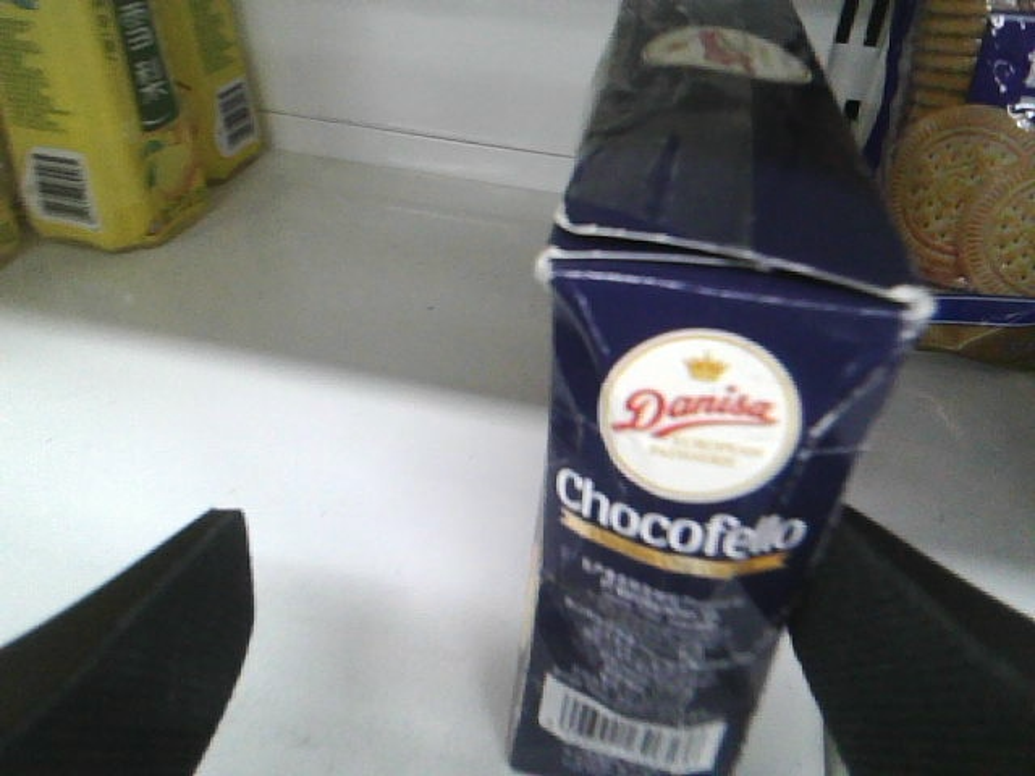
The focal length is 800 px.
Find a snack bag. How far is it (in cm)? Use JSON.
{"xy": [741, 306], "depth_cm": 8.9}
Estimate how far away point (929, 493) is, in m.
0.234
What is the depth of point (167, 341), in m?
0.282
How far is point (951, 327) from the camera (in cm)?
27.9
